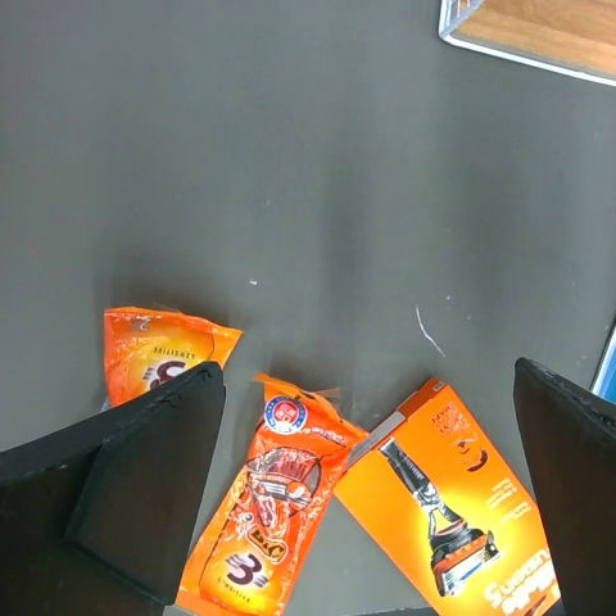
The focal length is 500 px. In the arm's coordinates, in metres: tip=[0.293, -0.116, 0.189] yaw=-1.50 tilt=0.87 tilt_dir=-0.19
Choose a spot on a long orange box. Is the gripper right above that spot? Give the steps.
Long orange box: pixel (429, 487)
Where the gripper would land: (289, 328)
Offset right in the picture ≈ 0.087 m
Offset up in the picture ≈ -0.104 m
Picture right, in the arm's axes = (cos(yaw), sin(yaw)) = (cos(-1.50), sin(-1.50)) = (0.071, -0.997)
Picture up, in the arm's axes = (-sin(yaw), cos(yaw)) = (0.997, 0.071)
Move = offset right · picture right + offset up · picture up = 0.087 · (0.071, -0.997) + (-0.104) · (0.997, 0.071) = (-0.098, -0.094) m
Target = tip + move = (0.293, -0.116) + (-0.098, -0.094) = (0.195, -0.210) m
Length of the move = √((-0.098)² + (-0.094)²) = 0.136 m
Lined up (within 0.02 m)? 0.136 ≥ 0.02, so no
